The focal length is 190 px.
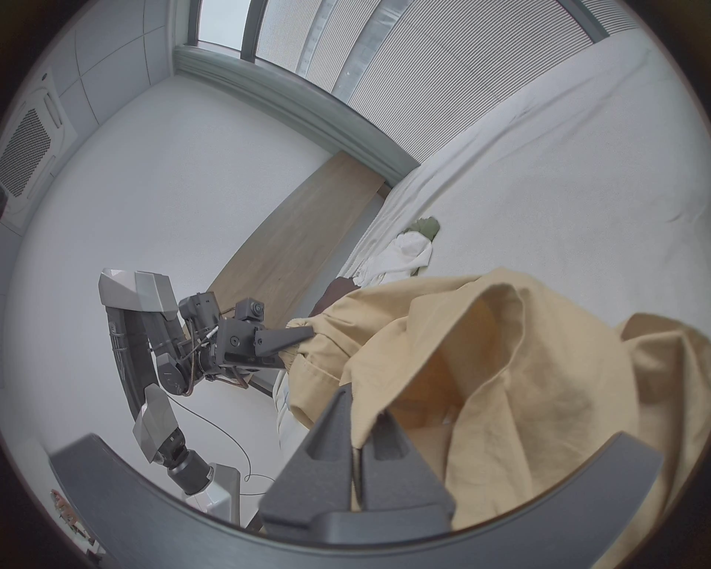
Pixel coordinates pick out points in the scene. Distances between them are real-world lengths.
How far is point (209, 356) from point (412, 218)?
58.3 cm

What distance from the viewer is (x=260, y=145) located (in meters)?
1.02

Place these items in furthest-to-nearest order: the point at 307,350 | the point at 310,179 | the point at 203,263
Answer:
1. the point at 310,179
2. the point at 203,263
3. the point at 307,350

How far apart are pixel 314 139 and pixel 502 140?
128.9 cm

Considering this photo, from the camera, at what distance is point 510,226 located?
0.21 metres

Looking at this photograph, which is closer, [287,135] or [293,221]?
[293,221]

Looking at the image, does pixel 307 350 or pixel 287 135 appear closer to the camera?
pixel 307 350

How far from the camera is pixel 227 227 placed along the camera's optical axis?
0.87 m

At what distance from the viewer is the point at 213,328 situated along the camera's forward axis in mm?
226

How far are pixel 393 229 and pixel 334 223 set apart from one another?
493 millimetres

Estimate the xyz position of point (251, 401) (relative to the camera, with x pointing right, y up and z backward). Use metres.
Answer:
(-0.486, -0.545, -0.752)

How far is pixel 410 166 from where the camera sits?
42.43 inches

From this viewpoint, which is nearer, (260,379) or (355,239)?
(260,379)

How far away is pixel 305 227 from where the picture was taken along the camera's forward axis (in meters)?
0.98

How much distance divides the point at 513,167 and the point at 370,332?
38.5cm

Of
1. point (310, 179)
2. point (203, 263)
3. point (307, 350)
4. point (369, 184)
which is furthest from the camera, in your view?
point (369, 184)

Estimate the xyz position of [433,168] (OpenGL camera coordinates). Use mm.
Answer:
(337, 501, -711)

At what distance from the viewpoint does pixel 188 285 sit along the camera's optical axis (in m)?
0.74

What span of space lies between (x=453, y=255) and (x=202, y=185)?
1269 millimetres

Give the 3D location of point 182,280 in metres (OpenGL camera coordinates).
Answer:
(-0.833, 0.025, -0.732)

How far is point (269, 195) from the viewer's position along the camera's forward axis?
0.99 meters

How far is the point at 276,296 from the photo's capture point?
2.837ft

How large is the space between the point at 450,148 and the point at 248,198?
1065 mm
